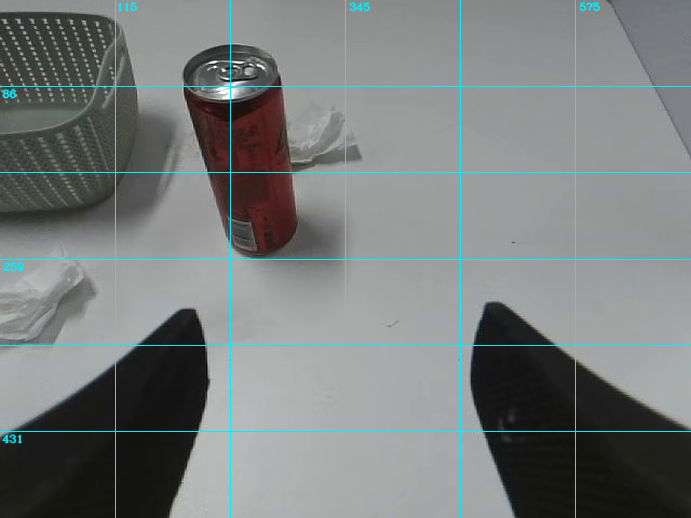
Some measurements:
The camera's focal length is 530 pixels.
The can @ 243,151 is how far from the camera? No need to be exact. 12 inches
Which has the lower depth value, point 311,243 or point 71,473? point 71,473
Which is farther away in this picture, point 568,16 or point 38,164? point 568,16
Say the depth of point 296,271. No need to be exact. 15 inches
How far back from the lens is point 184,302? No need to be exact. 15 inches
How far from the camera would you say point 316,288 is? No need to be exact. 15 inches
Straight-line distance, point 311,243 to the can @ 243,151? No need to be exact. 4 inches
